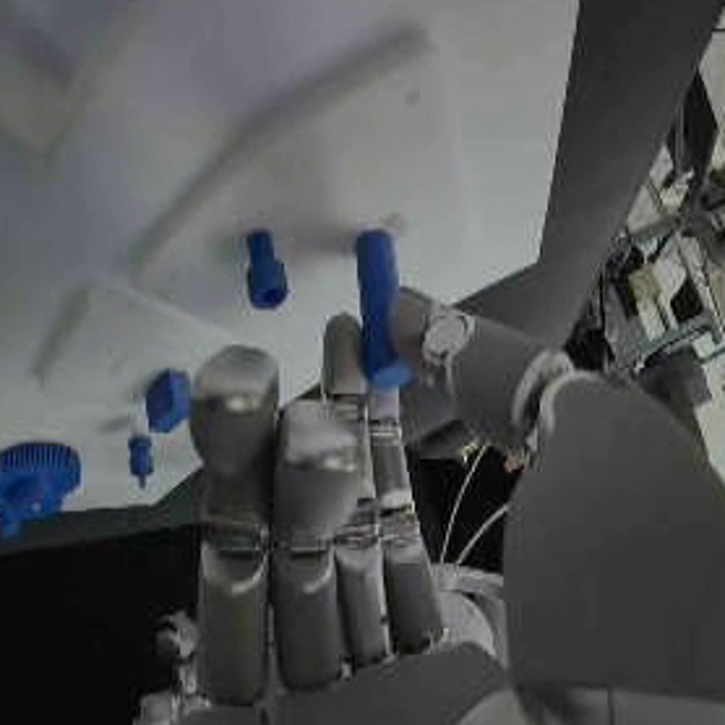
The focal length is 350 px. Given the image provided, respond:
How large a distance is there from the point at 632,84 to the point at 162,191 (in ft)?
0.582

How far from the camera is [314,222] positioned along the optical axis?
12.8 cm

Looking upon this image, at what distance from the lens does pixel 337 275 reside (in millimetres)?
161

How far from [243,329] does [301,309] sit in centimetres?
2.8

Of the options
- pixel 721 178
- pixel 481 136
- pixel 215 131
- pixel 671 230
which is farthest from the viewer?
pixel 721 178

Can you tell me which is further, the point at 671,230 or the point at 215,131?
the point at 671,230

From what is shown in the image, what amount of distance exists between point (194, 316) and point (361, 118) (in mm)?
90

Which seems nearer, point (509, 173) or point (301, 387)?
point (509, 173)

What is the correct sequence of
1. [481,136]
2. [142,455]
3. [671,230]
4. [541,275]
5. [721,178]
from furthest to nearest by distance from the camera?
[721,178]
[671,230]
[541,275]
[142,455]
[481,136]

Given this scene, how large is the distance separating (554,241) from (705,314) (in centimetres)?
124.5

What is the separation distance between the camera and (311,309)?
17.5 centimetres

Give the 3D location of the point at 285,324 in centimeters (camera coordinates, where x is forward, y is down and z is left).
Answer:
(17.8, -1.6, 3.9)

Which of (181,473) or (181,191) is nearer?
(181,191)

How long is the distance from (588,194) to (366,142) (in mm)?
143

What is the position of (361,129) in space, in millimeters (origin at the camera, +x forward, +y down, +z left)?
(102, -57, 3)

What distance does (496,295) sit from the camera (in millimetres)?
251

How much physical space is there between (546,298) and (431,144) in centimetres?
21.9

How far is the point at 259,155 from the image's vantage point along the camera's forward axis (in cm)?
9.9

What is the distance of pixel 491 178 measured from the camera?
14.1 centimetres

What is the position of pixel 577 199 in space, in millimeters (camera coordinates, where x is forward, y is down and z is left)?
(173, -82, -119)

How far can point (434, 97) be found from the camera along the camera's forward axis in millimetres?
101

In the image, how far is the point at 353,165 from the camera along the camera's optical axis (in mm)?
113

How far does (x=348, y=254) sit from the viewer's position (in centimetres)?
15.1
